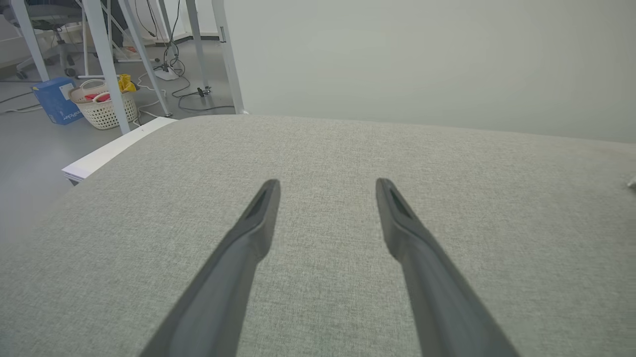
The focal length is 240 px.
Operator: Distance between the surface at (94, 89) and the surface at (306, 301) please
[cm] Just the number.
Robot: 156.3
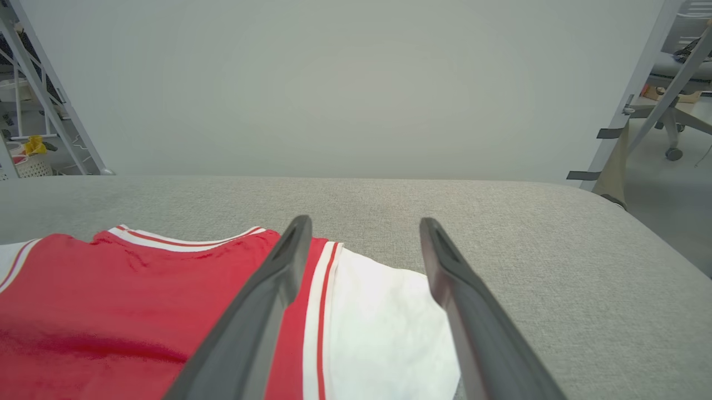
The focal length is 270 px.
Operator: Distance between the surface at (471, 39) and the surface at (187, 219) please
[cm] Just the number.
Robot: 50.3
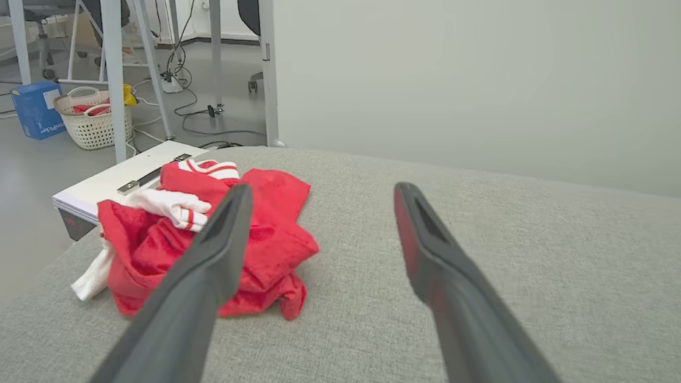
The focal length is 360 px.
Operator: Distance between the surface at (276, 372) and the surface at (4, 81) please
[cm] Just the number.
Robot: 281.7
